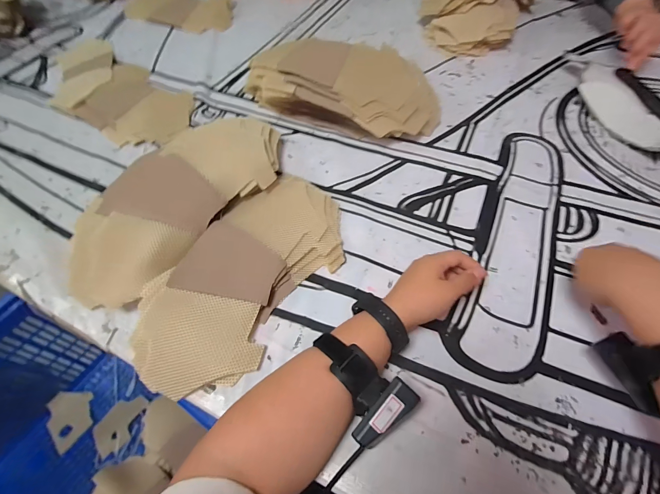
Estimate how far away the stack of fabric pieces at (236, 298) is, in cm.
42.3
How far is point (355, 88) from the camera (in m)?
0.522
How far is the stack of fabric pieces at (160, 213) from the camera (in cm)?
47.7
